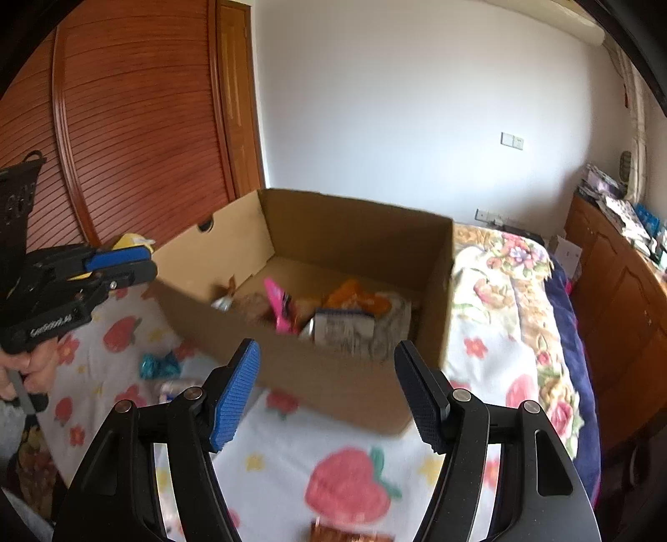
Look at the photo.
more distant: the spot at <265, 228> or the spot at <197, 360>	the spot at <265, 228>
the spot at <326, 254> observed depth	41cm
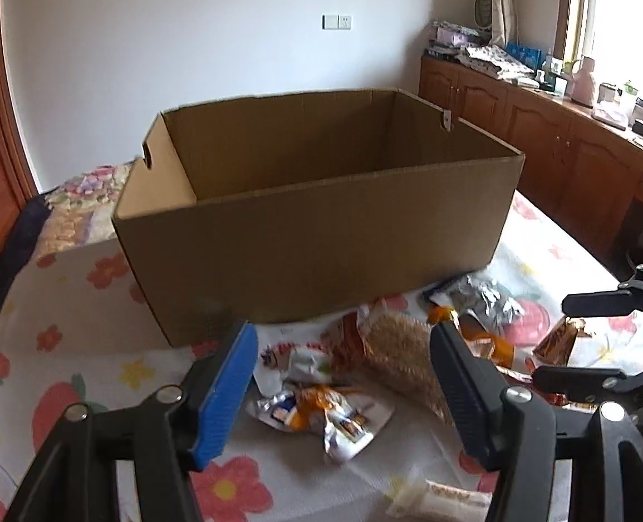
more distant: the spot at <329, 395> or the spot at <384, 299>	the spot at <384, 299>
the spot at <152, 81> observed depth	150cm
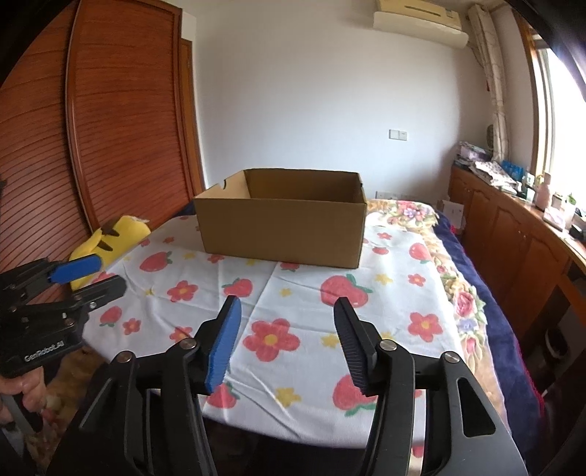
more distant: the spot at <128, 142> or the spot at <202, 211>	the spot at <128, 142>
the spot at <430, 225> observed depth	106cm
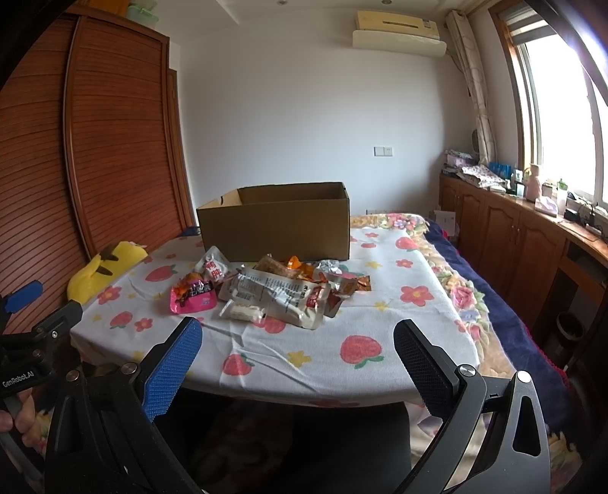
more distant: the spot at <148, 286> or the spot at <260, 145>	the spot at <260, 145>
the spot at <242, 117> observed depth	192cm
